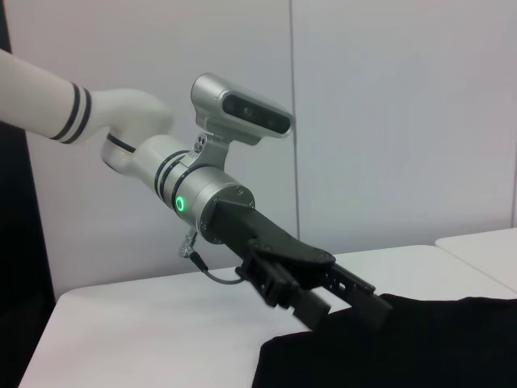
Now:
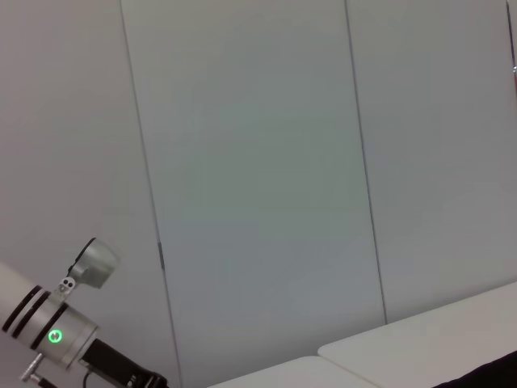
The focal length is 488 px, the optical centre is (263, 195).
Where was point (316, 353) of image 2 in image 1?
[433, 243]
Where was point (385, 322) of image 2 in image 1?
[511, 224]
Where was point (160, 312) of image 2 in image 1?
[288, 183]
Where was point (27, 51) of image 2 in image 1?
out of view
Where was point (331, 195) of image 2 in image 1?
[478, 87]
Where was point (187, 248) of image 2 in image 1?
[320, 127]
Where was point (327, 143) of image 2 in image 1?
[485, 28]
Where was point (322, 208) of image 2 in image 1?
[466, 100]
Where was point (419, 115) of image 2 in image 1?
out of view
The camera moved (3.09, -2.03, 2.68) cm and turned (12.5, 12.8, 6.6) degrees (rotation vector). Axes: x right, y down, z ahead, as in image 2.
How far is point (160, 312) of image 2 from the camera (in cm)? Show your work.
Same point in image 1: (288, 183)
Lens distortion: small
With the camera's turn undone = (288, 183) rotated by (-12.5, -12.8, -6.6) degrees = (182, 295)
Parallax in x = 182 - 160 = 22 px
Pixels from centre = 182 - 263 = -81 px
Depth = (focal length * move right - pixels from centre * move ahead) / parallax = (488 * 3.09 - (-81) * 2.68) / 22 = (1507.92 - (-217.08)) / 22 = 1725 / 22 = 78.4 cm
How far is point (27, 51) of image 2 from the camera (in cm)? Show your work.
Same point in image 1: out of view, so can't triangulate
Estimated depth ~ 68.8 cm
